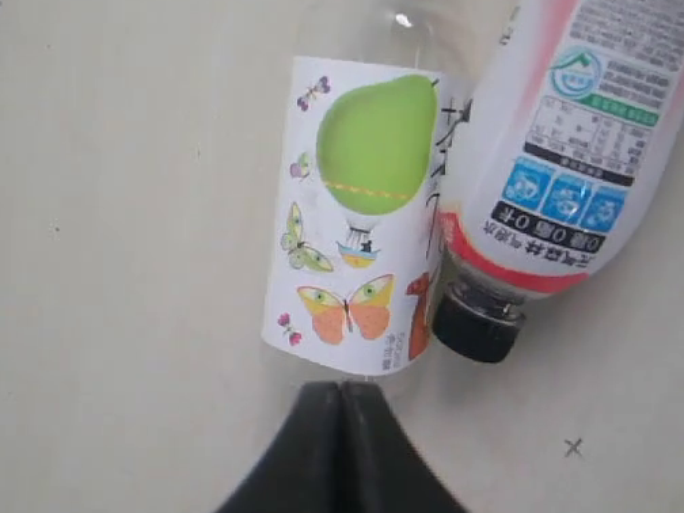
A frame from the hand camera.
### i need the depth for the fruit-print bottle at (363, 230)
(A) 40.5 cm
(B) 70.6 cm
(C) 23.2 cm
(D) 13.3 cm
C

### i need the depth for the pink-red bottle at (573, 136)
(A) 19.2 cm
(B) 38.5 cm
A

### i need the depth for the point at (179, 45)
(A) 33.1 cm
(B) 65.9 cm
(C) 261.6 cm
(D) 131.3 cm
A

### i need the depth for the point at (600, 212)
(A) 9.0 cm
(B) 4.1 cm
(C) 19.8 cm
C

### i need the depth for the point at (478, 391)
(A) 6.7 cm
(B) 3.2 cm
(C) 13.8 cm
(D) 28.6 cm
D

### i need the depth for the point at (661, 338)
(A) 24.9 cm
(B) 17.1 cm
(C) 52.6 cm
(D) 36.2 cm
A

